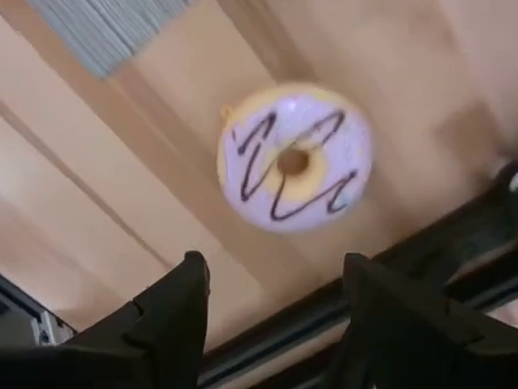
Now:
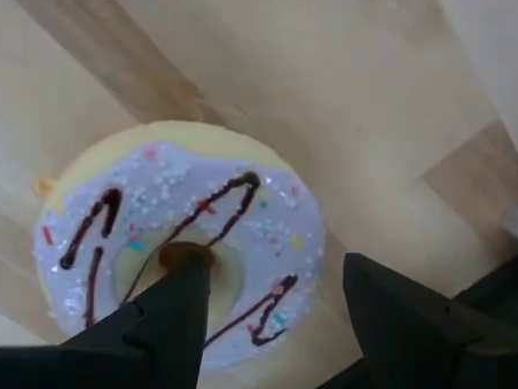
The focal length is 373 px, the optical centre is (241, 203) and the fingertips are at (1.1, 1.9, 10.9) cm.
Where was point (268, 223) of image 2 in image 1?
[347, 139]
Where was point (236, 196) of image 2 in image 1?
[331, 122]
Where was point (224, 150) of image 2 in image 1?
[329, 98]
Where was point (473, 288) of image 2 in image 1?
[456, 209]
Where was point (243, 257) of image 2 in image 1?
[330, 157]
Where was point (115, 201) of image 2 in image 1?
[272, 119]
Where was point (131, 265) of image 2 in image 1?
[271, 156]
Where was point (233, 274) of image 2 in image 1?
[322, 166]
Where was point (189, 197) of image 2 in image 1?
[310, 121]
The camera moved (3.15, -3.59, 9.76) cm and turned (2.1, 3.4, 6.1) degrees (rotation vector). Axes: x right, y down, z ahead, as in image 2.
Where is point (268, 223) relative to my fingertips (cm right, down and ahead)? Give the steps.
Match in image 1: (347, 139)
Lens distortion: small
Without the rotation = (347, 139) rotated by (-2.1, -3.4, -6.1) degrees = (316, 144)
Disparity in y = 144 - 223 = -79 px
Pixels from centre = 144 - 203 = -59 px
Depth = (focal length · move down - pixels from centre · move ahead) / disparity = (373 · (-3.59) - (-59) · 9.76) / (-79) = (-1339.07 - (-575.84)) / (-79) = -763.23 / (-79) = 9.7 cm
Right of the camera = (x - centre x) · depth / focal length = (268 - 241) · 9.7 / 373 = 0.7 cm
Down from the camera = (y - centre y) · depth / focal length = (223 - 203) · 9.7 / 373 = 0.5 cm
From the fingertips = (right, down, depth) - fingertips = (0.7, 0.5, 9.7) - (1.1, 1.9, 10.9) = (-0.4, -1.4, -1.2) cm
Between the fingers? maybe
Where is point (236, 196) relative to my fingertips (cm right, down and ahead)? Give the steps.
Match in image 1: (331, 122)
Lens distortion: small
Without the rotation = (331, 122) rotated by (-2.1, -3.4, -6.1) degrees = (299, 129)
Disparity in y = 129 - 196 = -67 px
Pixels from centre = 129 - 203 = -74 px
Depth = (focal length · move down - pixels from centre · move ahead) / disparity = (373 · (-3.59) - (-74) · 9.76) / (-67) = (-1339.07 - (-722.24)) / (-67) = -616.83 / (-67) = 9.2 cm
Right of the camera = (x - centre x) · depth / focal length = (236 - 241) · 9.2 / 373 = -0.1 cm
Down from the camera = (y - centre y) · depth / focal length = (196 - 203) · 9.2 / 373 = -0.2 cm
From the fingertips = (right, down, depth) - fingertips = (-0.1, -0.2, 9.2) - (1.1, 1.9, 10.9) = (-1.2, -2.1, -1.7) cm
Between the fingers? no
